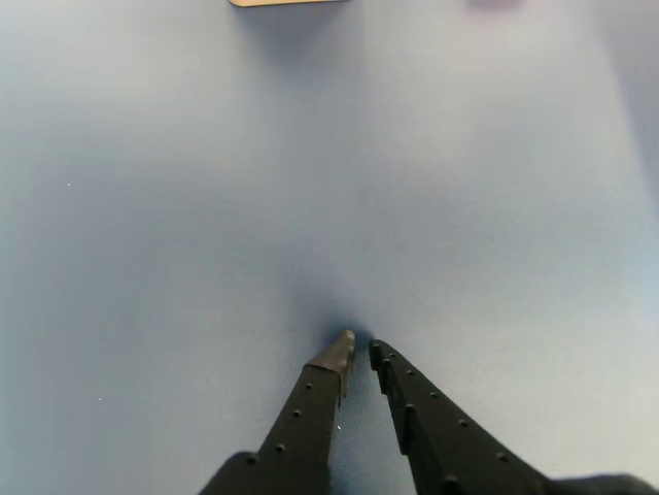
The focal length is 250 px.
Looking at this photo, what's the depth of pixel column 132, row 19? Don't use digits. Fourteen centimetres.
Looking at this photo, what's the depth of pixel column 563, row 401? Don't use digits. Twelve centimetres.
Looking at this photo, what's the depth of pixel column 39, row 194? Don't use digits. Fourteen centimetres.
